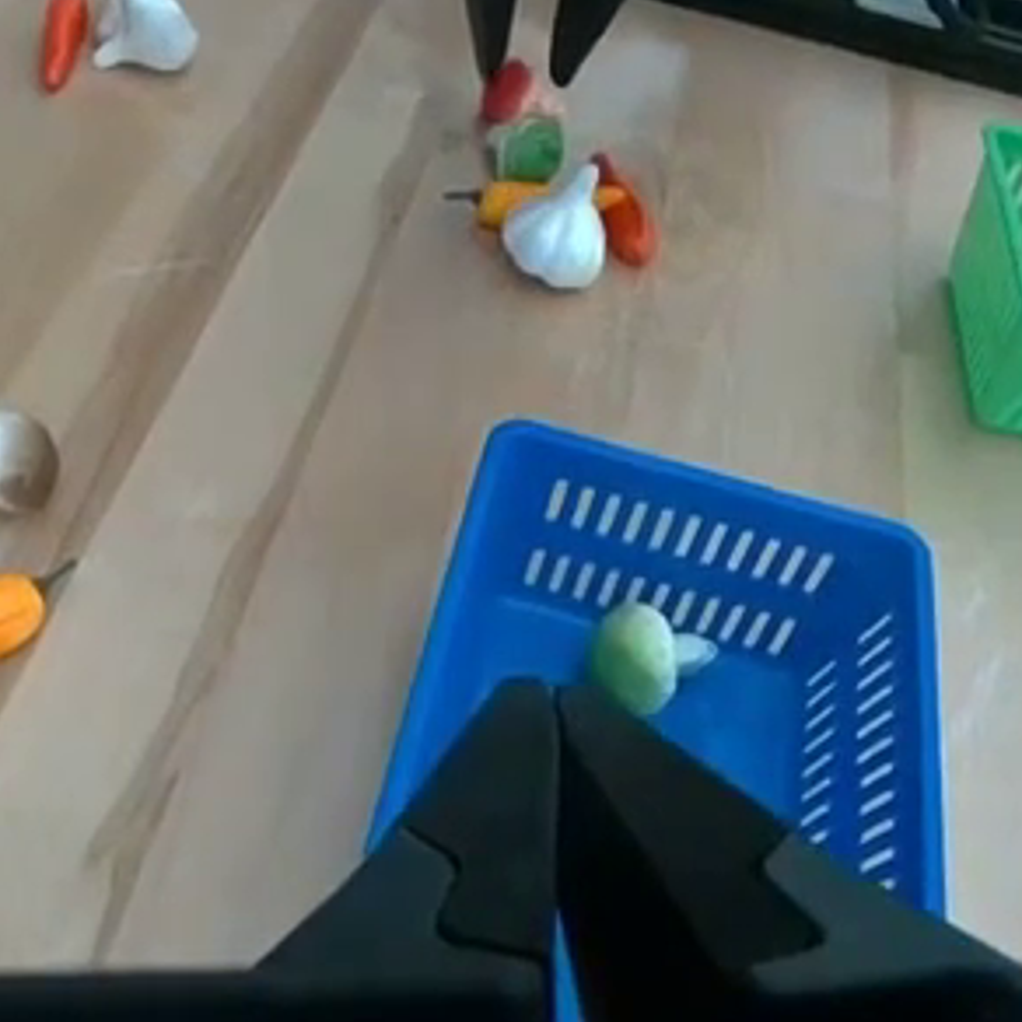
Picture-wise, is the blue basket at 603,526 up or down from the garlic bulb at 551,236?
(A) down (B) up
A
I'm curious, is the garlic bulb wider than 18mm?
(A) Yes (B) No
A
